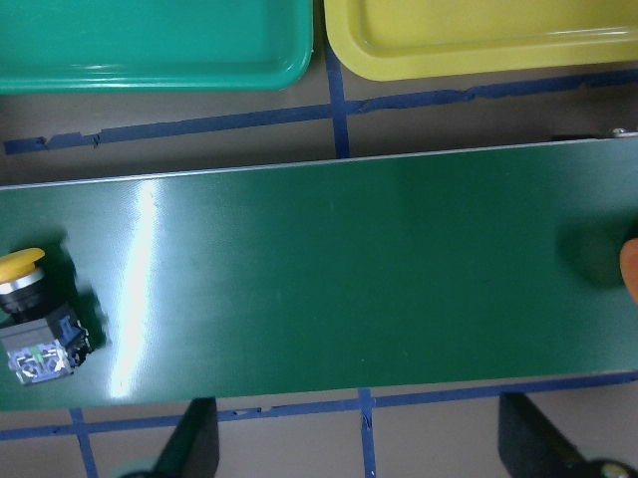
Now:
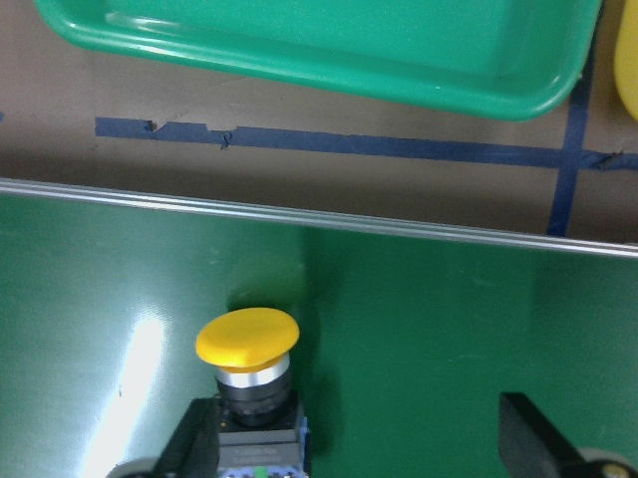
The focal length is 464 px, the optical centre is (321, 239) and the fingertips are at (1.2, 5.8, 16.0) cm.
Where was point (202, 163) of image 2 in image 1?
[79, 160]
